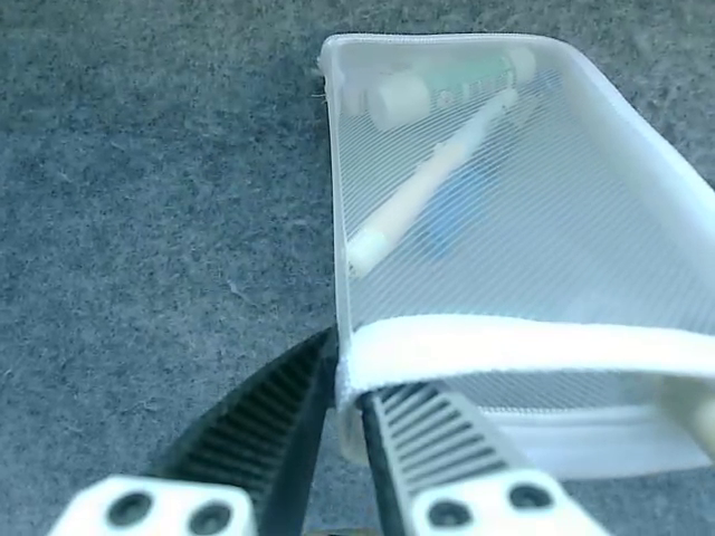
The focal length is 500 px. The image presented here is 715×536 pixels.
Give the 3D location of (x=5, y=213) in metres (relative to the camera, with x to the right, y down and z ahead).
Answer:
(-0.196, -0.029, 0.281)

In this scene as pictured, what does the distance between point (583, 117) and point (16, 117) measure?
0.981 ft

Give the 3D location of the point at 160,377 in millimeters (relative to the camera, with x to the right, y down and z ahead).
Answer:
(-108, 61, 276)

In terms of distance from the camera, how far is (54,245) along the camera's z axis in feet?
0.92

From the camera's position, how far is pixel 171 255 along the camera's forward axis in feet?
0.91

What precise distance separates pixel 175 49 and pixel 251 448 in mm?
252

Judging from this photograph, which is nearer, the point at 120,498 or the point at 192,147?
the point at 120,498

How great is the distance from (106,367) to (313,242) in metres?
0.13

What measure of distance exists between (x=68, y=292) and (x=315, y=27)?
197 mm

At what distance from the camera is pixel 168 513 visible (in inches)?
2.86

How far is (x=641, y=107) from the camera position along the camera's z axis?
10.39 inches

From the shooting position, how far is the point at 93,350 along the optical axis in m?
0.28

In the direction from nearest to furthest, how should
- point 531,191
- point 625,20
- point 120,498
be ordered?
1. point 120,498
2. point 531,191
3. point 625,20

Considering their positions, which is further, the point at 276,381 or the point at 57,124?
the point at 57,124

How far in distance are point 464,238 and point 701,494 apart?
0.19 m

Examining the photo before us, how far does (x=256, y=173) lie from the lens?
0.27 meters

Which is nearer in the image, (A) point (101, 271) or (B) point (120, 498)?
(B) point (120, 498)

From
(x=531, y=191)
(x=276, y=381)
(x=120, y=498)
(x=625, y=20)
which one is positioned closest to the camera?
(x=120, y=498)

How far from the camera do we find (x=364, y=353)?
11.1cm

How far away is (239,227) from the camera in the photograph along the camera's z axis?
10.79 inches

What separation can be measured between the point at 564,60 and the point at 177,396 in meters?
0.27

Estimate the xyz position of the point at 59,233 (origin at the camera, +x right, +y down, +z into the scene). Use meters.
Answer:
(-0.164, -0.018, 0.279)

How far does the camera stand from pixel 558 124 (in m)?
0.24
